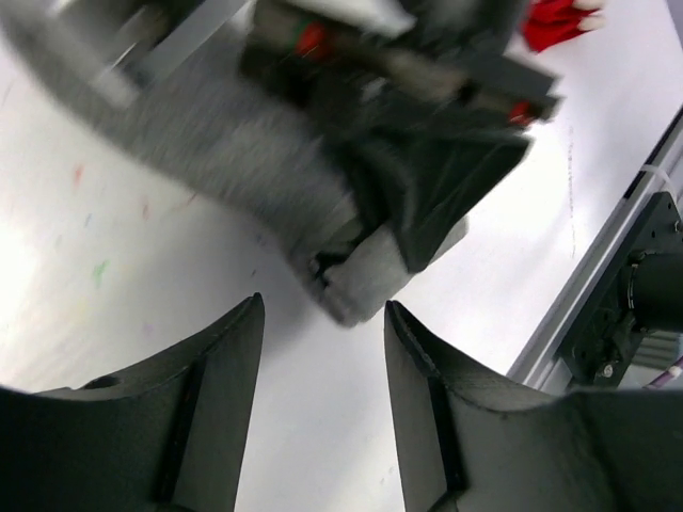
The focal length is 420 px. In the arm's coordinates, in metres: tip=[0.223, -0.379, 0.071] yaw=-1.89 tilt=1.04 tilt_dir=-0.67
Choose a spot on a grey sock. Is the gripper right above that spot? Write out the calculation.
Grey sock: at (205, 127)
Going straight down, the gripper lands at: (266, 302)
Offset right in the picture ≈ -0.031 m
Offset up in the picture ≈ 0.079 m
Picture right, in the arm's axes = (cos(yaw), sin(yaw)) = (cos(-1.89), sin(-1.89)) = (-0.314, -0.949)
Picture up, in the arm's axes = (-sin(yaw), cos(yaw)) = (0.949, -0.314)
Move = offset right × picture right + offset up × picture up = -0.031 × (-0.314, -0.949) + 0.079 × (0.949, -0.314) = (0.085, 0.005) m
New position = tip + move = (0.223, -0.379) + (0.085, 0.005) = (0.308, -0.374) m
Distance to move = √(0.085² + 0.005²) = 0.085 m
Lined up (within 0.02 m)? 0.085 ≥ 0.02, so no
